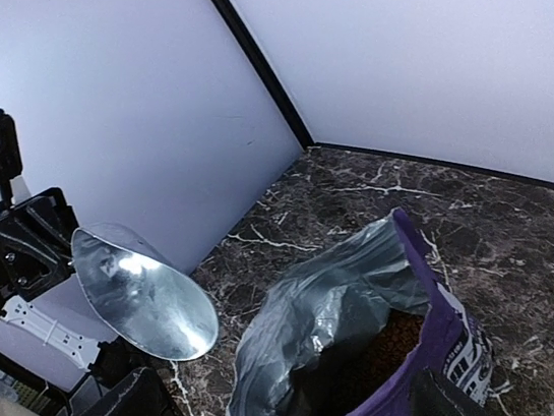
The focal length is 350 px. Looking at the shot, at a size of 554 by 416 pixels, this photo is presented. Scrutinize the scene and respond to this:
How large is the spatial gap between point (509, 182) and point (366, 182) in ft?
1.033

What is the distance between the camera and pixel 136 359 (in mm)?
689

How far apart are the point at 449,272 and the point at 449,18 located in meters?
0.409

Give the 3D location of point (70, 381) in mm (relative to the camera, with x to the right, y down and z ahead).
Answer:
(-553, 459, 737)

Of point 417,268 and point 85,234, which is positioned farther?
point 417,268

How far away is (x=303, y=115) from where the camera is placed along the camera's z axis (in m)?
0.966

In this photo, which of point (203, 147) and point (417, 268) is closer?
point (417, 268)

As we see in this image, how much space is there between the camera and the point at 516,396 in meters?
0.322

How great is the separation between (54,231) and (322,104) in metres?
0.764

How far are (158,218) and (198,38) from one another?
17.94 inches

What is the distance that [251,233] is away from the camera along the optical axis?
0.841m

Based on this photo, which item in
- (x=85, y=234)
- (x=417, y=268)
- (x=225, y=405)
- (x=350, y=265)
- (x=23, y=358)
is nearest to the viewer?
(x=85, y=234)

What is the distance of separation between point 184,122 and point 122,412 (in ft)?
2.635

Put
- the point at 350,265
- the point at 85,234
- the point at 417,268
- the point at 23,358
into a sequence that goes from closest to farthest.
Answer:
1. the point at 85,234
2. the point at 417,268
3. the point at 350,265
4. the point at 23,358

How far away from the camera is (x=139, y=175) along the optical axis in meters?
0.766

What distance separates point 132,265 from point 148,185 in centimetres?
66.3

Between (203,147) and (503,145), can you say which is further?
(203,147)

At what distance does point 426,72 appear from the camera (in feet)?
1.875

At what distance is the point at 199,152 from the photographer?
84.8 centimetres

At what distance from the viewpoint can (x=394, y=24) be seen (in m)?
0.540

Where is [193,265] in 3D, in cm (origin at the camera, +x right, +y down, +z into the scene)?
(-22.2, 15.3, 90.1)

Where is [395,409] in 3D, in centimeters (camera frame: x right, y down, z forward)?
(6.2, 10.5, 15.4)

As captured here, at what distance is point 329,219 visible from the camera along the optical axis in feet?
2.424
